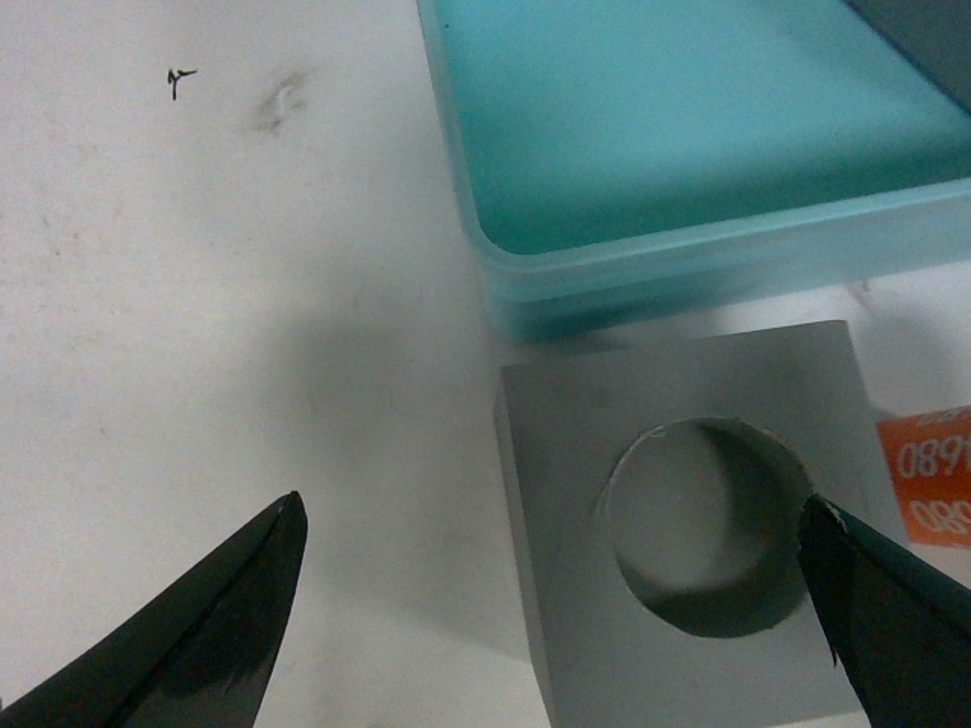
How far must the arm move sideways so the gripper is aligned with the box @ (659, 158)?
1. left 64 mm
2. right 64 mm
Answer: 2
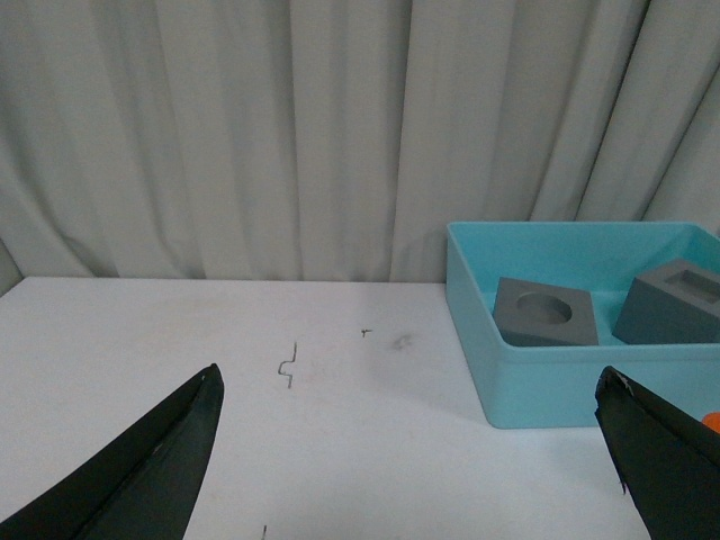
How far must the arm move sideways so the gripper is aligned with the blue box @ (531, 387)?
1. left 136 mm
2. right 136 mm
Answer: 2
